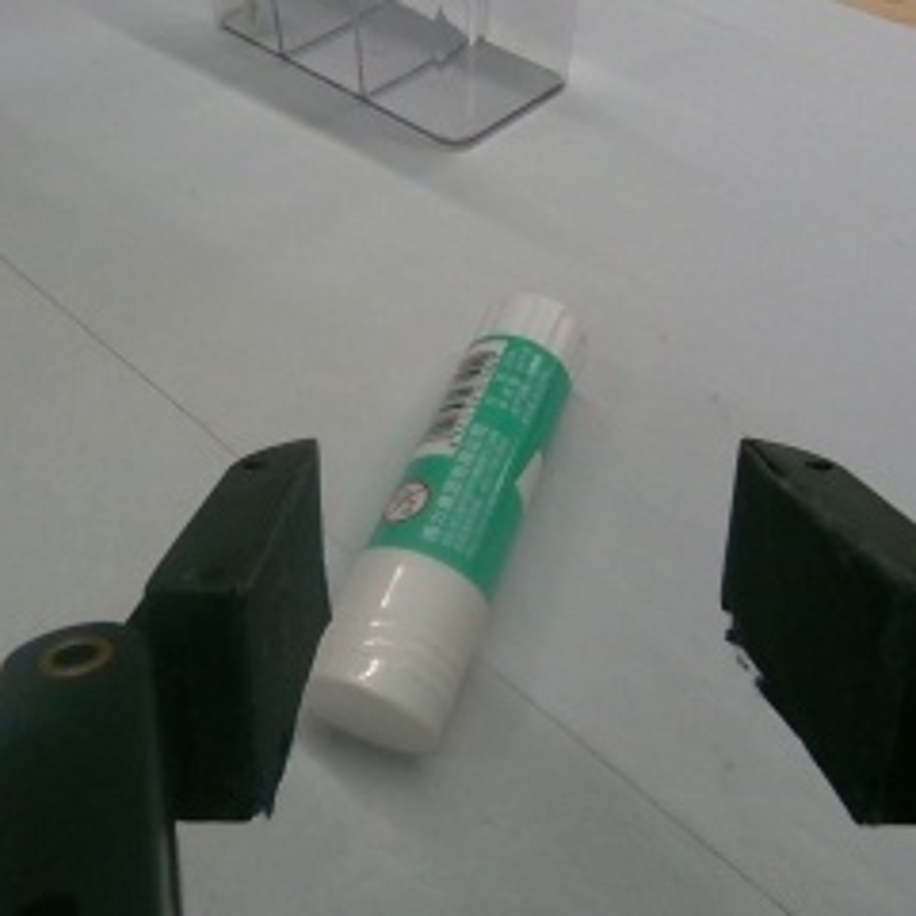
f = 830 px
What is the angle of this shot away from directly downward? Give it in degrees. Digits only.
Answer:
37
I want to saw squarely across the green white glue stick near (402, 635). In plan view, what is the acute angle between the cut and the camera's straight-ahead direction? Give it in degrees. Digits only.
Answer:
68
